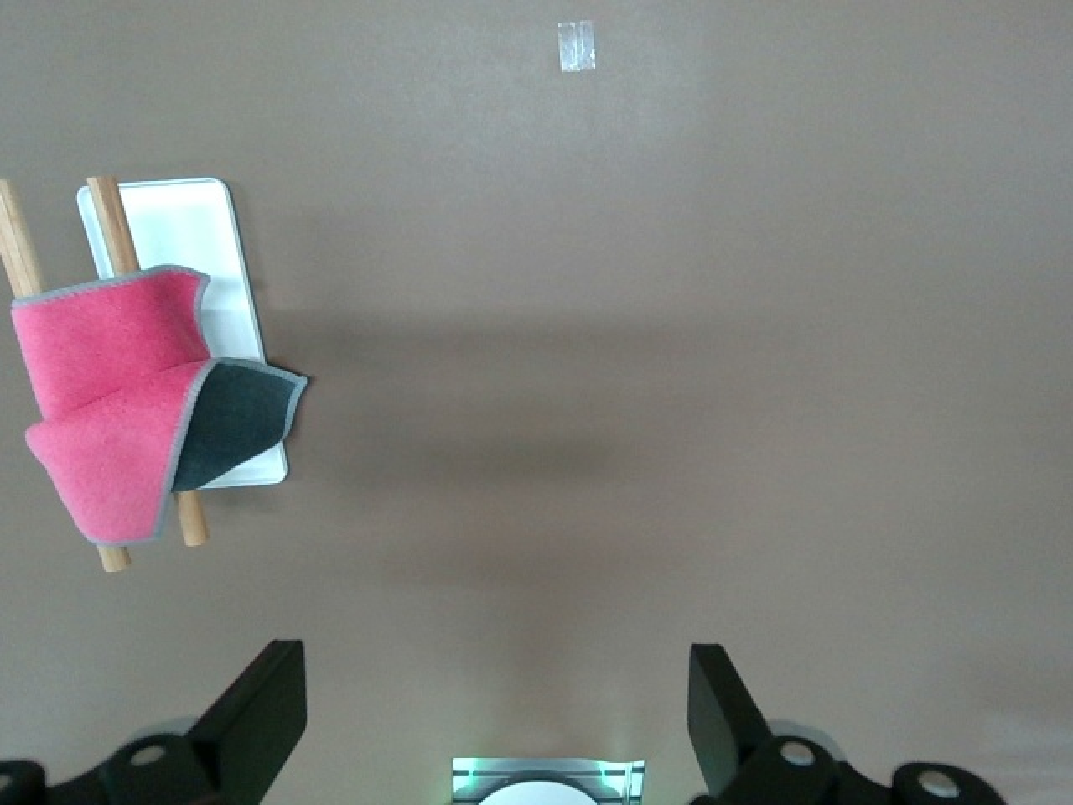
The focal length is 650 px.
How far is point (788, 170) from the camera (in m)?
0.47
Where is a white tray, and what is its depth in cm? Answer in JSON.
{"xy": [180, 218], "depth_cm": 47.3}
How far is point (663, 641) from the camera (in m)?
0.61
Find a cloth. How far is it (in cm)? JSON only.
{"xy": [146, 418], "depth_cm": 39.2}
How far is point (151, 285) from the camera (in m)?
0.40
